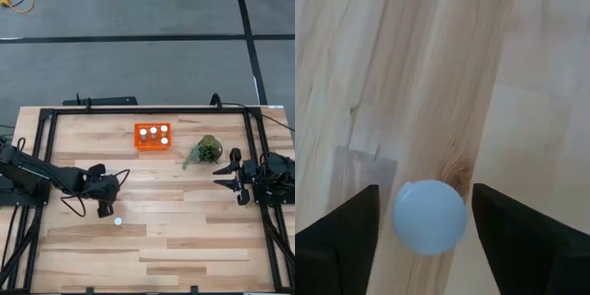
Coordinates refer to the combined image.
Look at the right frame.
### will need to grip the white cap at [428, 216], how wide is it
I need it in metres. Return JSON.
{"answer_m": 0.026}

### Find the distance between the white cap at [428, 216] and the camera. I need it in metres. Return JSON.
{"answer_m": 0.093}

